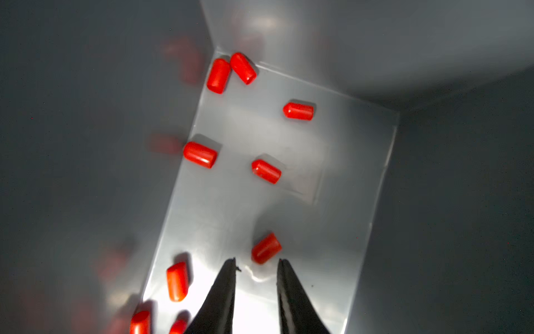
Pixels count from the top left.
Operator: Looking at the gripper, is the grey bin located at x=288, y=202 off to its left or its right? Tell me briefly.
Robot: Right for the grey bin located at x=288, y=202.
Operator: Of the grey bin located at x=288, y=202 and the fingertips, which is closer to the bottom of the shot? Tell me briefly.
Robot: The fingertips are nearer the bottom of the shot than the grey bin located at x=288, y=202.
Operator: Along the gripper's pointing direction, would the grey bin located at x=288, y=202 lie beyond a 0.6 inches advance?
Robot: yes
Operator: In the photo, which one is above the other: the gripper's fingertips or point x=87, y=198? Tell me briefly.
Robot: In the photo, point x=87, y=198 is above the gripper's fingertips.
